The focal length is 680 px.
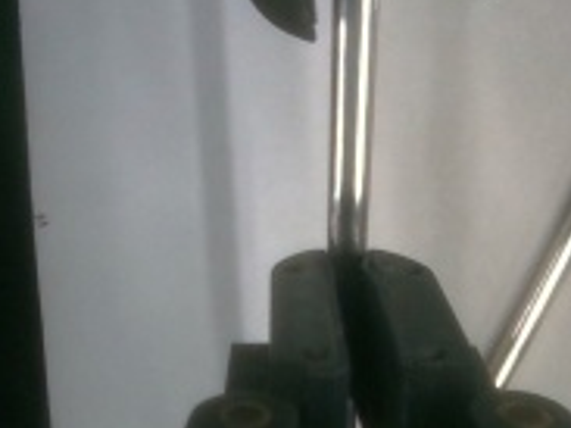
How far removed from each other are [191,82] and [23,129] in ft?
0.14

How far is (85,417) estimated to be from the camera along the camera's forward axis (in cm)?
15.9

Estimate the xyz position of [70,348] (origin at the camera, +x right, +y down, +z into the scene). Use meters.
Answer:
(-0.051, 0.032, 0.159)

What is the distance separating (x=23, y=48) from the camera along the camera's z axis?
0.16 meters

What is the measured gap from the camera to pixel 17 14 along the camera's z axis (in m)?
0.16

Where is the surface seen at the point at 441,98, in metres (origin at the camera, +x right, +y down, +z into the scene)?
(0.037, -0.027, 0.165)

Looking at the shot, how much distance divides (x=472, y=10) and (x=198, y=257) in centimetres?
8.8

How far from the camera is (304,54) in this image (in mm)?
162

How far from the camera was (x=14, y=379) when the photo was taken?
172mm

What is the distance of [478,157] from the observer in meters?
0.17

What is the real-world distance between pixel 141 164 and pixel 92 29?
3.3cm

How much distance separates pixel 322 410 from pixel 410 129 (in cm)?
10.7

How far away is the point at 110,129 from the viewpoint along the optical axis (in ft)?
0.52

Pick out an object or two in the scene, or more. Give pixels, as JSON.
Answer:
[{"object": "rod", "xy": [351, 85]}]

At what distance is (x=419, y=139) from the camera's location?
0.540 feet
